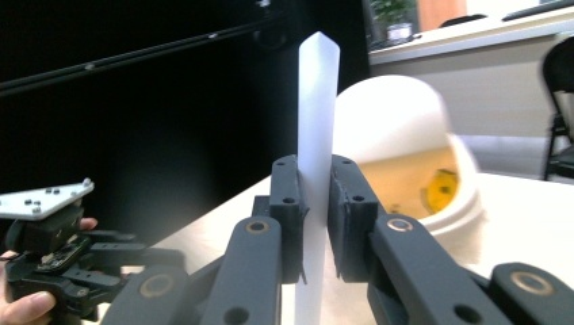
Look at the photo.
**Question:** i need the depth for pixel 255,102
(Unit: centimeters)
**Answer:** It's about 169 cm away.

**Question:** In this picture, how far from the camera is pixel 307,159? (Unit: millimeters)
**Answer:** About 94 mm from the camera.

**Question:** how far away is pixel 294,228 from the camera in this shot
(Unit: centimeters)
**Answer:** Estimated at 8 cm.

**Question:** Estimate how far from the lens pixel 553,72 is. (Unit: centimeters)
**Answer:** 76 cm or so.

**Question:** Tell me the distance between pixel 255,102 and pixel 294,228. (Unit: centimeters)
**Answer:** Somewhere around 166 cm.

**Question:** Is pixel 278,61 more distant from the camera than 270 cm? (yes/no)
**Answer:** no

